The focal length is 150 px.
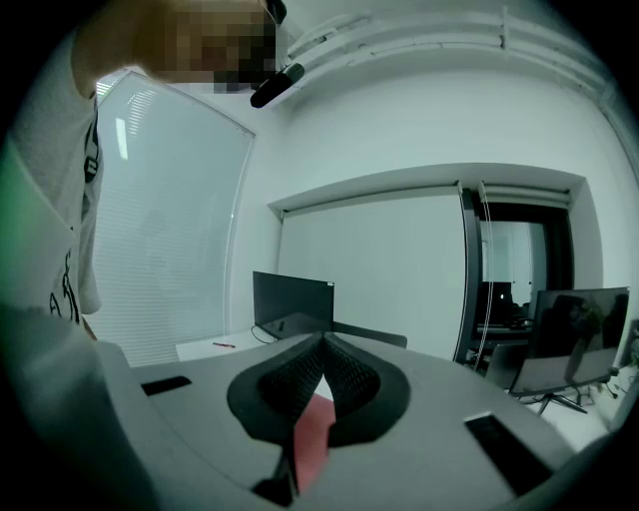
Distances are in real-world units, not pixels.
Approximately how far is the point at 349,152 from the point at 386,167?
0.292 m

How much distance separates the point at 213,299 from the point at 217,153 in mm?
1084

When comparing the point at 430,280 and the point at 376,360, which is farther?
the point at 430,280

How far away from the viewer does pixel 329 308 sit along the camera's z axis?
1.845 ft

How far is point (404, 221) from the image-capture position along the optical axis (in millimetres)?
774

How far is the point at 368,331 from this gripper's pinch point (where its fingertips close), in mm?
599

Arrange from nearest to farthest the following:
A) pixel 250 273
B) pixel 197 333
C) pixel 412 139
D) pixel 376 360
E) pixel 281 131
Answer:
pixel 376 360 < pixel 412 139 < pixel 197 333 < pixel 250 273 < pixel 281 131

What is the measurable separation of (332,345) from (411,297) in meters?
0.804

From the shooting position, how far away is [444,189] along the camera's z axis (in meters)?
0.660

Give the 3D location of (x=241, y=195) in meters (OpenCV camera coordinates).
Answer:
(-0.624, -0.478, 1.054)

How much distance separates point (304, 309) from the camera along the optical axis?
2.128ft

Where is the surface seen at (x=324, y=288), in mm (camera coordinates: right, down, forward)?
(16, 128, 576)

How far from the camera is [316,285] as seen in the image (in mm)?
601

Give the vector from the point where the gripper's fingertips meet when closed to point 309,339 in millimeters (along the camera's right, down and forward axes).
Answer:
(-1, 2, -15)

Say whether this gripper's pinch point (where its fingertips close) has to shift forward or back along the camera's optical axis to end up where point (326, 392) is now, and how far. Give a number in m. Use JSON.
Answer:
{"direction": "forward", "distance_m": 0.386}

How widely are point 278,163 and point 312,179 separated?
562mm

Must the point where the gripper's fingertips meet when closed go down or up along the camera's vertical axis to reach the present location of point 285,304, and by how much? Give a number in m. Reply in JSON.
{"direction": "down", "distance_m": 0.195}

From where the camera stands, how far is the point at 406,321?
707mm

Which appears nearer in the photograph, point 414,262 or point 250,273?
point 414,262

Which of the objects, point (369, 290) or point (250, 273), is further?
point (250, 273)

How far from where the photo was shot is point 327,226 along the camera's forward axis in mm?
1053

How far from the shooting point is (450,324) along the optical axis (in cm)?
58.0

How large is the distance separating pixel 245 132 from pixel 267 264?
1.211 meters

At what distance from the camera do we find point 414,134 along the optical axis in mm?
634

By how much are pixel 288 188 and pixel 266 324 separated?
1003mm

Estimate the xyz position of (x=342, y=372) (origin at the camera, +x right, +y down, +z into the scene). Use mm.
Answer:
(13, 66, 73)

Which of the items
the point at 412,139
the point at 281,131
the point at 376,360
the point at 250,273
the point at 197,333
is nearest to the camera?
the point at 376,360
